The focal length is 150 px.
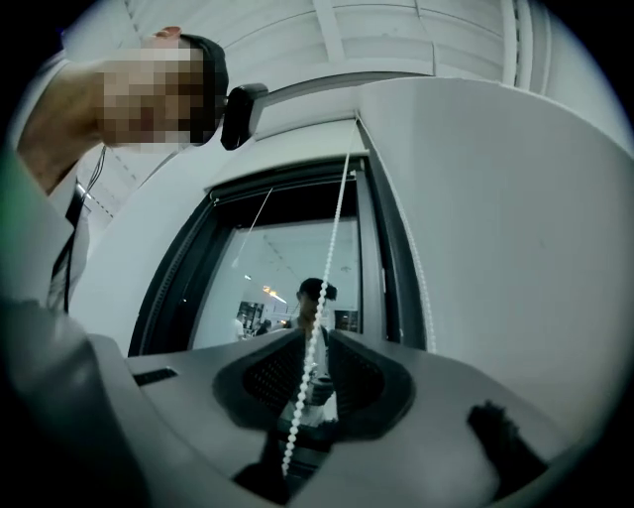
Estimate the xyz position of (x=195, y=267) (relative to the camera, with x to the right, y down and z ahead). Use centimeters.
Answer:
(-51.0, 5.2, 51.7)

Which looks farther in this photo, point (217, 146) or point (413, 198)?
point (217, 146)

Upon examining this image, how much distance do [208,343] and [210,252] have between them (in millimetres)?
386

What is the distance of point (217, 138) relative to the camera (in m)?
0.598

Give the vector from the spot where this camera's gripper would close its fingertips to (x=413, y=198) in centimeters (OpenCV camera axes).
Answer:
(15.4, -14.0, 9.5)

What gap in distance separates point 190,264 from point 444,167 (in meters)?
0.760

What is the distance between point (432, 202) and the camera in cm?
14.4

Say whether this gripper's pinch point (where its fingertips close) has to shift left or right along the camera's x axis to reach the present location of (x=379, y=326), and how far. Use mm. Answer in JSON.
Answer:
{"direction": "right", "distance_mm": 102}

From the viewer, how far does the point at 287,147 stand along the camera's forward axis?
604mm

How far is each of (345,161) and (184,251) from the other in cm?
68.7

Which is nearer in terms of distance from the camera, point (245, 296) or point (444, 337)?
point (444, 337)

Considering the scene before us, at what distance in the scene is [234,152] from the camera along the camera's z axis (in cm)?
72.8

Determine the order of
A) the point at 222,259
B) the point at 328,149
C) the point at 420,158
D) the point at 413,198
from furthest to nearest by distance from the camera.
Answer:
1. the point at 222,259
2. the point at 328,149
3. the point at 413,198
4. the point at 420,158

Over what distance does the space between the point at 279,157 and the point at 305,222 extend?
298mm

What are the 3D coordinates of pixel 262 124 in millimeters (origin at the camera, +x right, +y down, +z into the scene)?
(-408, -941, 839)

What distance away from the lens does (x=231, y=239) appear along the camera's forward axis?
2.287 ft

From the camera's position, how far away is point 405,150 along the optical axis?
0.198m

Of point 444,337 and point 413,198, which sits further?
point 413,198

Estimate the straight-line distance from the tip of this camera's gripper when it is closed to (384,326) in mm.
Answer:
161

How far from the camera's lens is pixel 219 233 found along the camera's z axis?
63.5 centimetres

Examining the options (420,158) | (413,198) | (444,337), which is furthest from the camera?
(413,198)

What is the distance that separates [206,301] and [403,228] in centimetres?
75.0

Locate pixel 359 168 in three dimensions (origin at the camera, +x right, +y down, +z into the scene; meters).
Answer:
(0.134, -0.287, 0.445)

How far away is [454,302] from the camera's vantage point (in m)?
0.105

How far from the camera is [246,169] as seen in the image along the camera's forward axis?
557 millimetres

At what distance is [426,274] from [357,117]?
1047 mm

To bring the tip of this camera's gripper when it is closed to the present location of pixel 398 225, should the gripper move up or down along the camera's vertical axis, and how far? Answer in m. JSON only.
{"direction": "up", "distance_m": 0.107}
